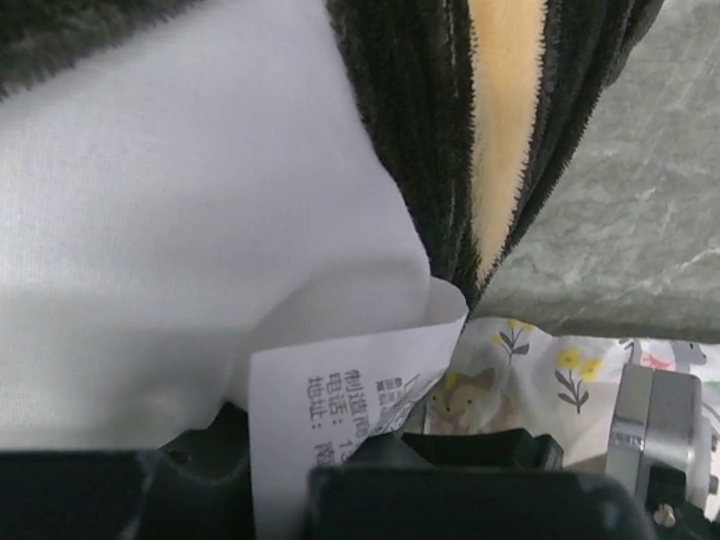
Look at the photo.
is the spot at pixel (88, 507) nearer to camera compared to the spot at pixel (538, 385) Yes.
I need the depth offset of the pillow at (139, 263) relative to the spot at pixel (39, 517), please. Use a full sentence. The offset in depth of the pillow at (139, 263) relative to the spot at pixel (39, 517) is 6.0 cm.
Which is farther from the spot the photo was taken from, the spot at pixel (110, 225) or the spot at pixel (361, 276)? Use a full sentence. Of the spot at pixel (110, 225) and the spot at pixel (361, 276), the more distant from the viewpoint is the spot at pixel (361, 276).
